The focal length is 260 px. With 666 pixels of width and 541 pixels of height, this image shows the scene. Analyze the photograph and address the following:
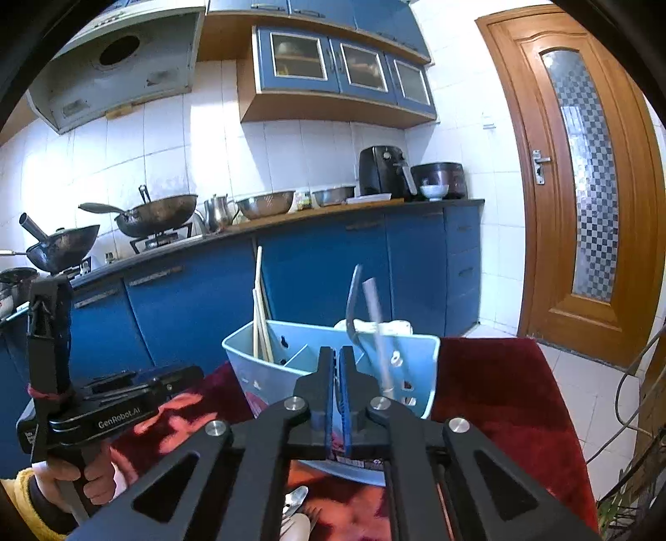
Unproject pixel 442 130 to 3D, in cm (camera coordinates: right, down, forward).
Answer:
(67.3, -98.7, 125.4)

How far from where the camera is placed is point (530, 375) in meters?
0.28

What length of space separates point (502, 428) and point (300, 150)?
134.5cm

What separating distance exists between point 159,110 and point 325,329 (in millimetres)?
1282

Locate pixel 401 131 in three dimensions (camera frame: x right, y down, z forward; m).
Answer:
(0.463, -1.091, 1.477)

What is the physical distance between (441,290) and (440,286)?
0.03 meters

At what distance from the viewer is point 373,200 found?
861 mm

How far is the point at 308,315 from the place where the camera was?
794 mm

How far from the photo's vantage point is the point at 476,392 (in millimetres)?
283

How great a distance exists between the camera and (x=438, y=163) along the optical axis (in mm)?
1143

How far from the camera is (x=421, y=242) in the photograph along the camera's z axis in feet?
3.33

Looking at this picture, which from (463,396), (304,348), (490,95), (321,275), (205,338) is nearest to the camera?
(304,348)

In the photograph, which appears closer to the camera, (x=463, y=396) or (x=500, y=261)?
(x=463, y=396)

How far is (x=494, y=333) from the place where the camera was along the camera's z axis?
1.33 meters

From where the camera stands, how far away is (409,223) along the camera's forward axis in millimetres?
956

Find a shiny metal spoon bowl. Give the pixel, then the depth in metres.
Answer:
[297, 499], 0.171 metres

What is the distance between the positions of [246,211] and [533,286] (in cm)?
143.3

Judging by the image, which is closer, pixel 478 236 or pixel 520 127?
pixel 520 127
